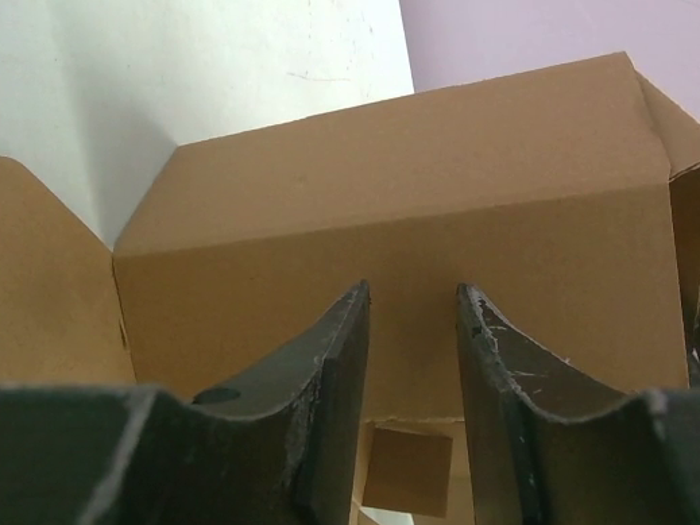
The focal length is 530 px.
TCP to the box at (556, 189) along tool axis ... 2.4 centimetres
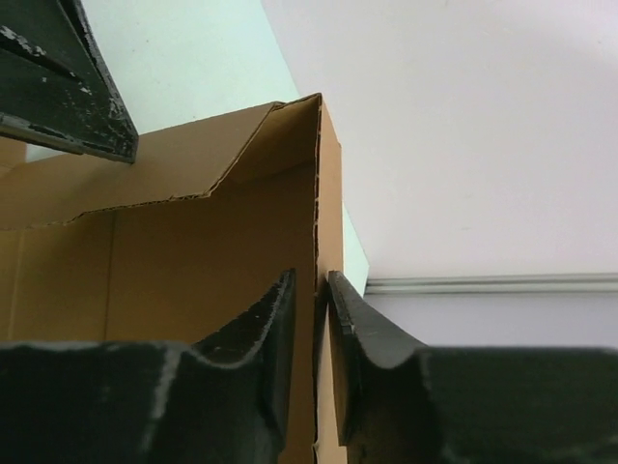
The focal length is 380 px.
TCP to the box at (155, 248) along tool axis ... 6.7 centimetres
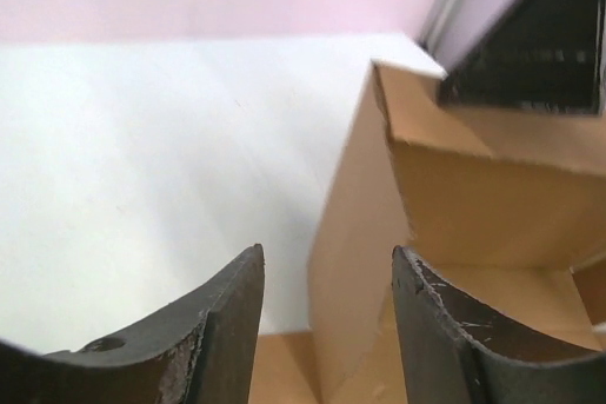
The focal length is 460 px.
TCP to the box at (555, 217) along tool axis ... 13.9 centimetres
